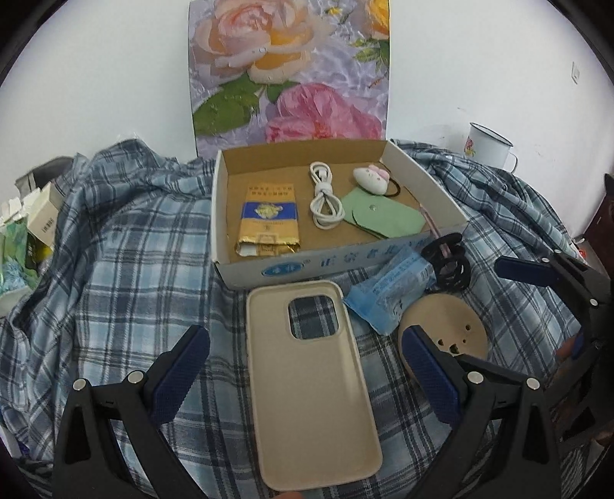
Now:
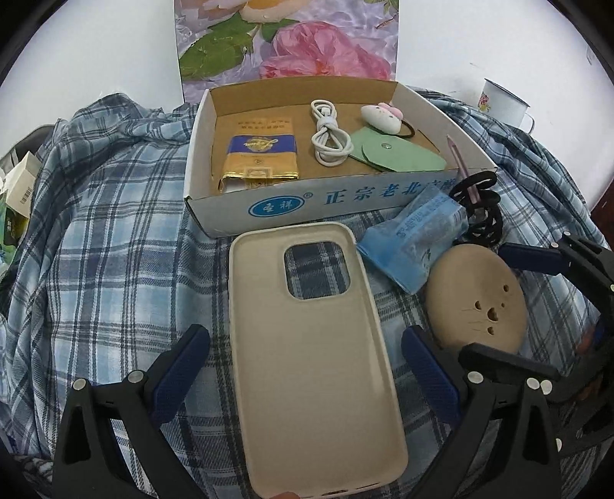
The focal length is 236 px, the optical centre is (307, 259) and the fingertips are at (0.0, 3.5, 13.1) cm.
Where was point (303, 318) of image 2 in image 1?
[302, 352]
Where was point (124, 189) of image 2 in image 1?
[149, 238]
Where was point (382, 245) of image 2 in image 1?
[362, 299]
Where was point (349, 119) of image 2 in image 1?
[343, 180]
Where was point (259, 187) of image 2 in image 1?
[269, 255]
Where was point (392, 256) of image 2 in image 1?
[369, 308]
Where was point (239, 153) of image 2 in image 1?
[251, 219]
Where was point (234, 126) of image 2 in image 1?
[245, 190]
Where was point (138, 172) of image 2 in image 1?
[160, 222]
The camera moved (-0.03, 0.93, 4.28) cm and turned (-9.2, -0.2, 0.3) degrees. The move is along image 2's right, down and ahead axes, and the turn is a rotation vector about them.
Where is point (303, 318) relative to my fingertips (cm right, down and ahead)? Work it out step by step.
Match in image 1: (302, 352)
Lens distortion: small
With the camera's turn undone = (302, 352) rotated by (9.2, 0.2, -0.3) degrees = (303, 311)
Parallax in y = 311 - 318 = -7 px, too small to triangulate
Estimated depth ≈ 11.7 cm
Right of the camera = (x - centre x) · depth / focal length = (303 - 307) · 11.7 / 236 = -0.2 cm
Down from the camera = (y - centre y) · depth / focal length = (318 - 259) · 11.7 / 236 = 2.9 cm
From the fingertips = (right, down, depth) - fingertips = (-0.2, 2.9, 11.7) - (0.0, 3.5, 13.1) = (-0.2, -0.6, -1.4) cm
Would closing now pinch that exact spot? yes
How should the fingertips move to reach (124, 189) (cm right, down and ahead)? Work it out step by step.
Match in image 1: (149, 238)
Lens distortion: too large to triangulate
Estimated depth ≈ 16.1 cm
Right of the camera ≈ -16.8 cm
Down from the camera ≈ -6.4 cm
From the fingertips = (right, down, depth) - fingertips = (-16.8, -6.4, 16.1) - (0.0, 3.5, 13.1) = (-16.8, -9.9, 3.0) cm
Would closing now pinch that exact spot? no
